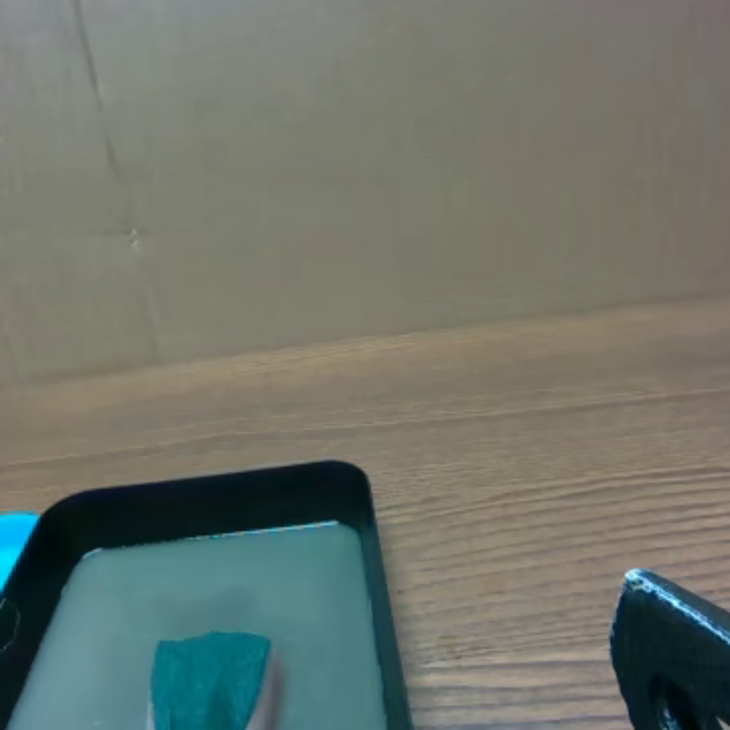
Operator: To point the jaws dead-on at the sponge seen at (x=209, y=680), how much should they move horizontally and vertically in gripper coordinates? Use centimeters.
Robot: Shift 3.5 centimeters to the left and 15.6 centimeters down.
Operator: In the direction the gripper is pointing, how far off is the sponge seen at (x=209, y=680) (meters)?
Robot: The sponge seen at (x=209, y=680) is 0.116 meters ahead.
